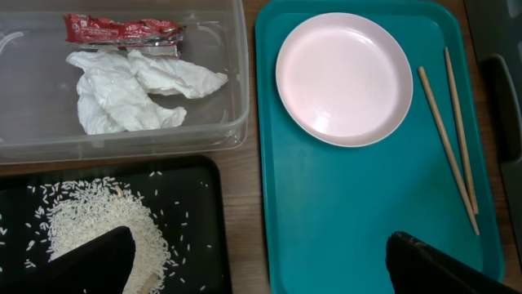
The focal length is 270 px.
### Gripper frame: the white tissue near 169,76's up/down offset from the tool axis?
1.3 centimetres up

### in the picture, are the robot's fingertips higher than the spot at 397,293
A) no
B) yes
B

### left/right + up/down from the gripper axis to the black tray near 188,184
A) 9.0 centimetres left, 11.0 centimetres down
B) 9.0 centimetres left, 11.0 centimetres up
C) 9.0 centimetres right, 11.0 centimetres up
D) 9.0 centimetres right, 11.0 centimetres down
A

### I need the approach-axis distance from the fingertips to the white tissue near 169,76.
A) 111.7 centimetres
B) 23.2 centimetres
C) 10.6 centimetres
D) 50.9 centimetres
B

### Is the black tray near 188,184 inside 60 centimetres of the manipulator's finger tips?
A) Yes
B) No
A

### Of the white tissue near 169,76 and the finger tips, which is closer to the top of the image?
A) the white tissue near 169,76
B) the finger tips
A

